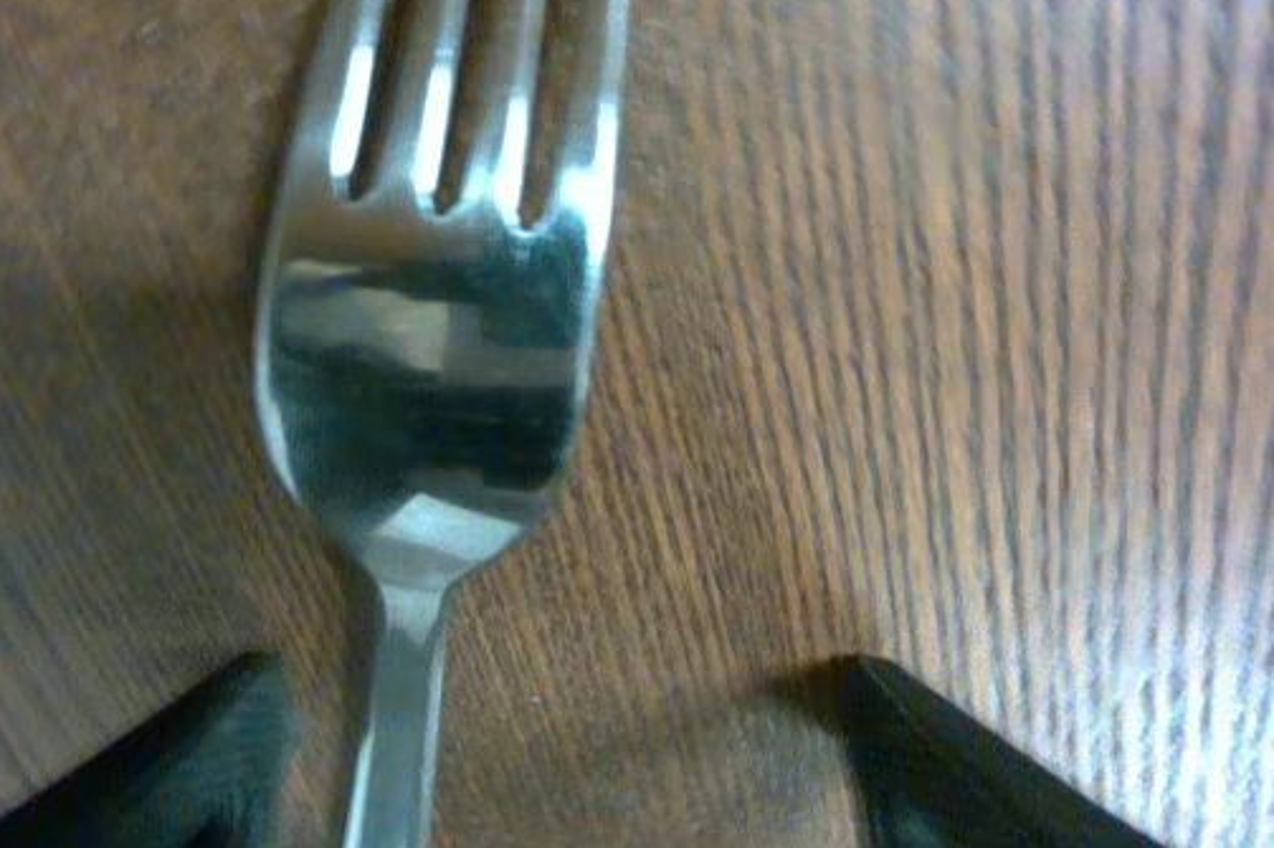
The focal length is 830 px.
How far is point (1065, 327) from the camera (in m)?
0.081
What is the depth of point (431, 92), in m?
0.072
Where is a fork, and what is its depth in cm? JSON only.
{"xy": [426, 305], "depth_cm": 7.4}
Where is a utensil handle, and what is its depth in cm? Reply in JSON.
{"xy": [381, 755], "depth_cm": 10.0}
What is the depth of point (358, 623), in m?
0.096
